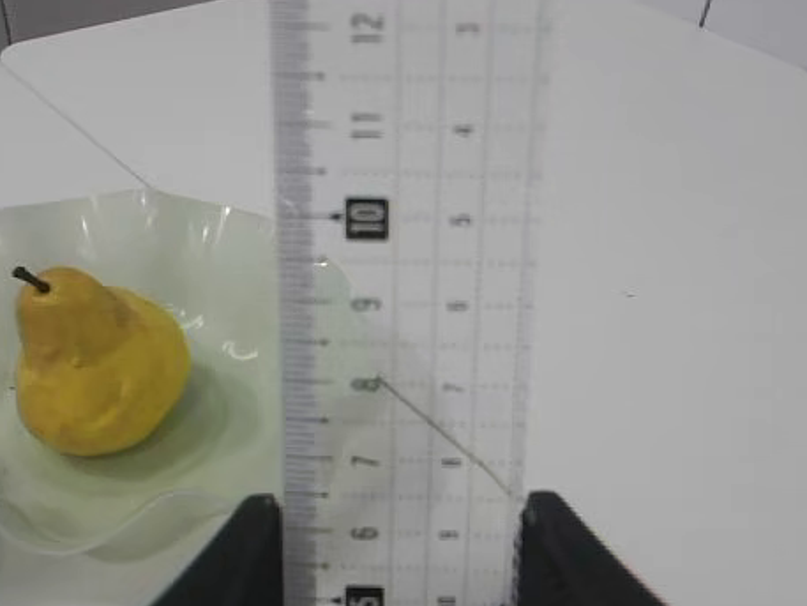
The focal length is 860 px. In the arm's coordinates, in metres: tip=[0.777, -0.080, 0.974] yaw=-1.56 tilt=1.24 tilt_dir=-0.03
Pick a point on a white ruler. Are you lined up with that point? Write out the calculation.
White ruler: at (408, 66)
Where the gripper would land, going straight down: (394, 519)
Error right in the picture ≈ -0.005 m
Error up in the picture ≈ 0.026 m
Picture right, in the arm's axes = (cos(yaw), sin(yaw)) = (cos(-1.56), sin(-1.56)) = (0.011, -1.000)
Picture up, in the arm's axes = (-sin(yaw), cos(yaw)) = (1.000, 0.011)
Move = error right * picture right + error up * picture up = -0.005 * (0.011, -1.000) + 0.026 * (1.000, 0.011) = (0.026, 0.005) m
New position = tip + move = (0.777, -0.080) + (0.026, 0.005) = (0.803, -0.075) m
Distance to move = sqrt(0.026^2 + 0.005^2) = 0.026 m
Lined up (within 0.02 m)? 0.026 >= 0.02, so no
